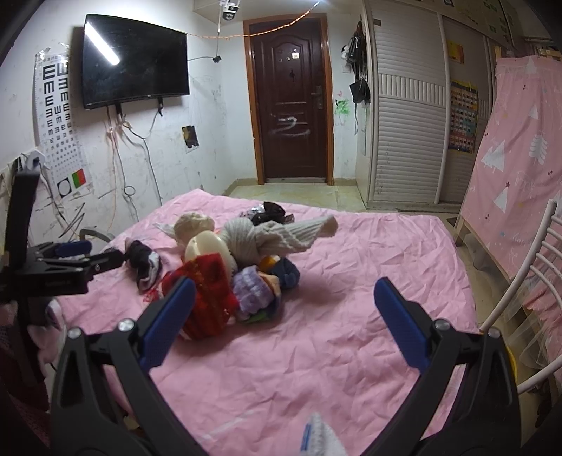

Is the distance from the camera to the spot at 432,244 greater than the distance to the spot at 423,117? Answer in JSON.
{"result": false}
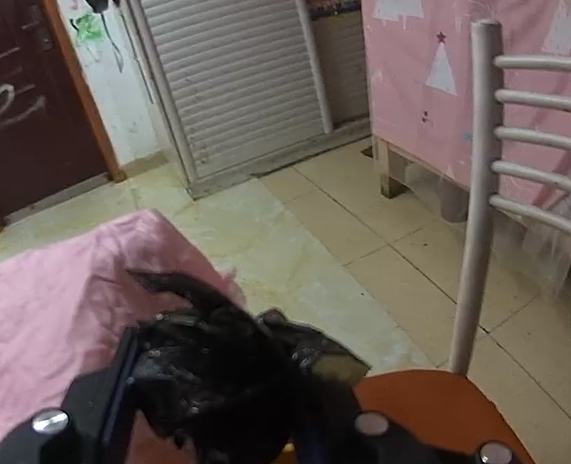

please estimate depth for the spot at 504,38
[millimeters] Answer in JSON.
{"result_mm": 929}
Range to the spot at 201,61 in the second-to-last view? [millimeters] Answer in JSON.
{"result_mm": 1496}
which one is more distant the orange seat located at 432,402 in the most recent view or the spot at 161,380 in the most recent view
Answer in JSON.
{"result": "orange seat located at 432,402 in the most recent view"}
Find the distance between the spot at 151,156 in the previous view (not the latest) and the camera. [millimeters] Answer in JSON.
{"result_mm": 1159}
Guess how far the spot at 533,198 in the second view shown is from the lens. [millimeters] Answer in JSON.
{"result_mm": 990}
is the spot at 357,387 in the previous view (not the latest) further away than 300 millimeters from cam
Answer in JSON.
{"result": false}
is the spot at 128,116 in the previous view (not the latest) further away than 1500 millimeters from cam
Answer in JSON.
{"result": false}
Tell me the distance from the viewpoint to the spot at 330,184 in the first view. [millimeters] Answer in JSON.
{"result_mm": 2462}
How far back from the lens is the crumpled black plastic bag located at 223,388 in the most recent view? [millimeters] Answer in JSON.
{"result_mm": 94}
